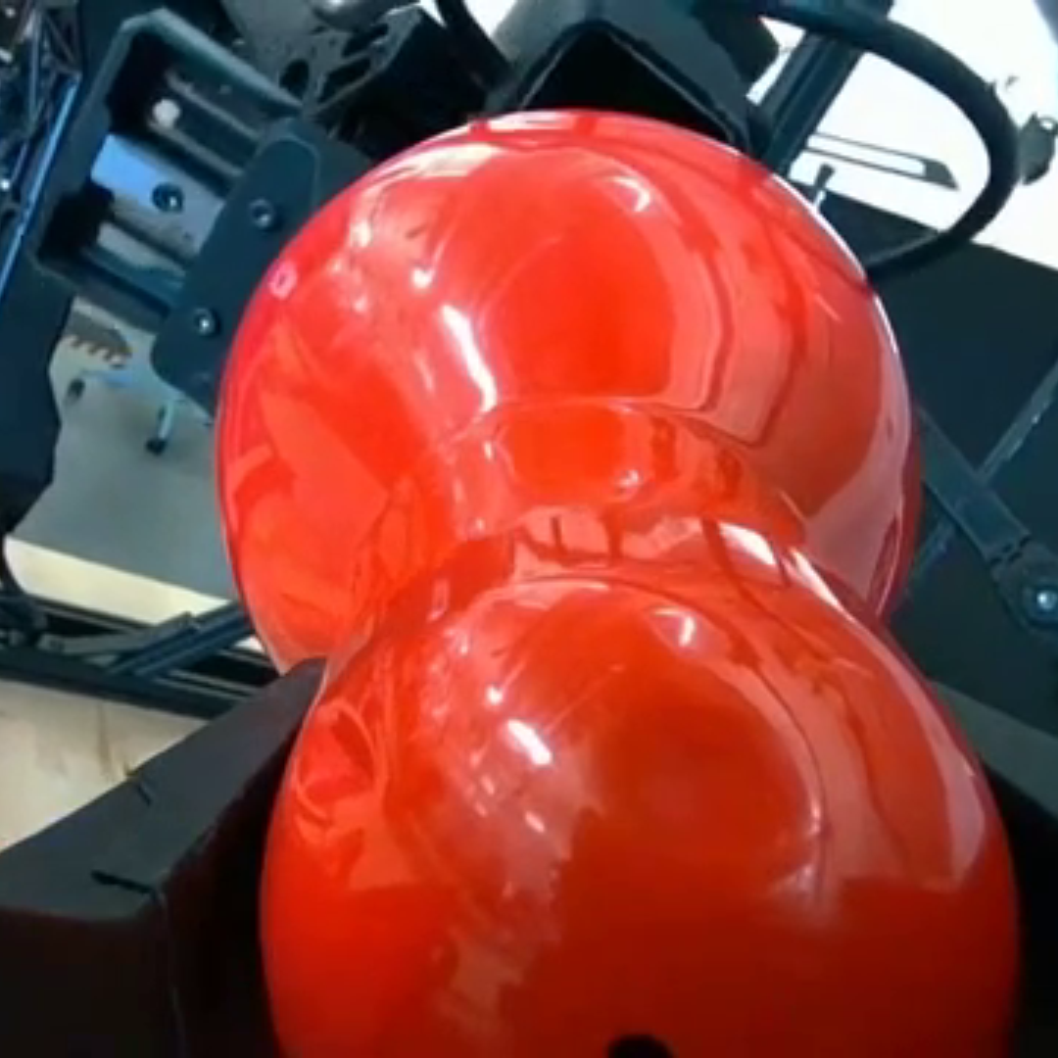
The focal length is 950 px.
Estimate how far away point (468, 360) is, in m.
0.099
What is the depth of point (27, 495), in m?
0.524
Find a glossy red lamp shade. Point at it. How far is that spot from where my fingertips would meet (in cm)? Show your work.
Where the fingertips would meet: pixel (608, 702), depth ~ 11.0 cm
Glossy red lamp shade: pixel (636, 841), depth ~ 5.9 cm
Forward = object depth - fingertip depth = 5.9 - 11.0 = -5.1 cm
Right of the fingertips ~ -0.3 cm
Down from the fingertips ~ 0.0 cm
Total distance = sqrt(forward**2 + right**2 + down**2) = sqrt((-5.1)**2 + (-0.3)**2 + 0.0**2) = 5.1 cm
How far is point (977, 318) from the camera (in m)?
2.085
